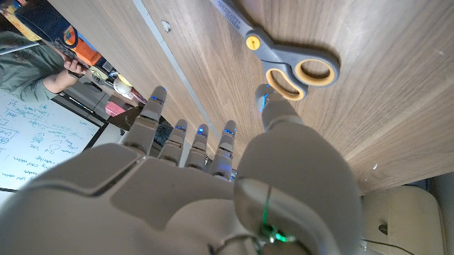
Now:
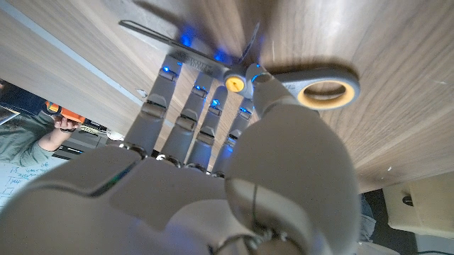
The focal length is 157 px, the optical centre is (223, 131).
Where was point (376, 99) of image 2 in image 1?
[380, 67]
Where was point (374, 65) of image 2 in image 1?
[386, 21]
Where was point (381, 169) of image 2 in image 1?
[367, 166]
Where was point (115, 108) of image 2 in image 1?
[134, 45]
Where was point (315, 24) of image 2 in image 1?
out of view
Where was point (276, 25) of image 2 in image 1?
out of view
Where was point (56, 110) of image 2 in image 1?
[71, 44]
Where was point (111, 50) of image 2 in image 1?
out of view
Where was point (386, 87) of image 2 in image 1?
[391, 52]
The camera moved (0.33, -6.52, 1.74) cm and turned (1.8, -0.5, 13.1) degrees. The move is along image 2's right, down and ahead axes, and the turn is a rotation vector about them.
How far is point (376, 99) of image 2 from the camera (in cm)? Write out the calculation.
Match in image 1: (380, 67)
Lens distortion: small, but non-square pixels can throw off triangulation
Depth ~ 15.1 cm
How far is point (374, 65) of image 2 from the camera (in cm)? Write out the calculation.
Match in image 1: (386, 21)
Lens distortion: small, but non-square pixels can throw off triangulation
Depth ~ 11.8 cm
